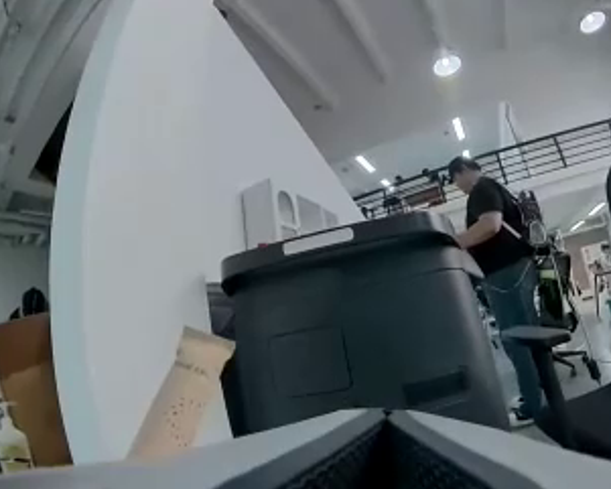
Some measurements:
Query: Would you say pixel <248, 325> or the tube at <179, 392> is farther from the camera?
Result: pixel <248, 325>
Query: So how much further back is pixel <467, 96> than pixel <214, 248>, then?
Result: roughly 10.0 feet
Query: Next: pixel <193, 138> or pixel <494, 13>, which is closer to the camera?
Result: pixel <193, 138>
Query: Check whether the distance from the camera to pixel <376, 104> is below 31 feet. True or false?
Result: true
Query: How far is the tube at <179, 392> from pixel <193, 138>?
Result: roughly 2.0 feet
Query: Give the depth of pixel <555, 161> relative to the camera.
Result: roughly 13.7 feet
Query: Give an estimate of the distance between pixel <376, 104> and pixel <494, 13>.
Result: roughly 9.2 feet
